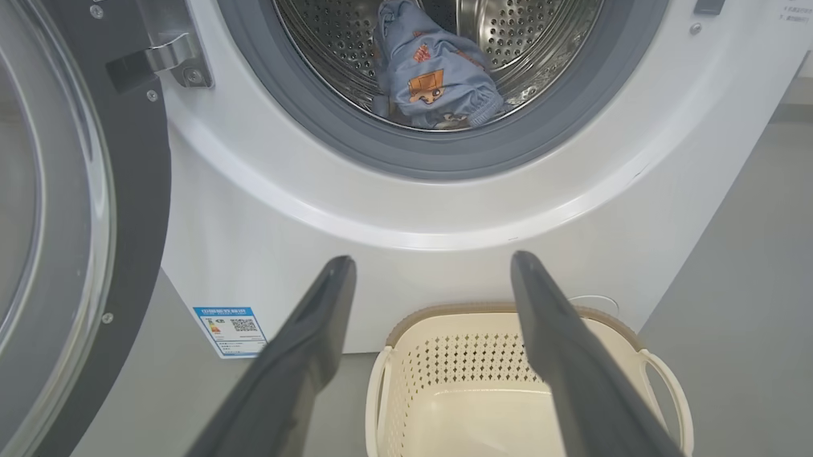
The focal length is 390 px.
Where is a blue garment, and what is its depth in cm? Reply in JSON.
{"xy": [438, 85], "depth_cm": 38.0}
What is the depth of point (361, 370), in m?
0.506
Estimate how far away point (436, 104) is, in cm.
37.7
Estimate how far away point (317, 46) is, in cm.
35.3
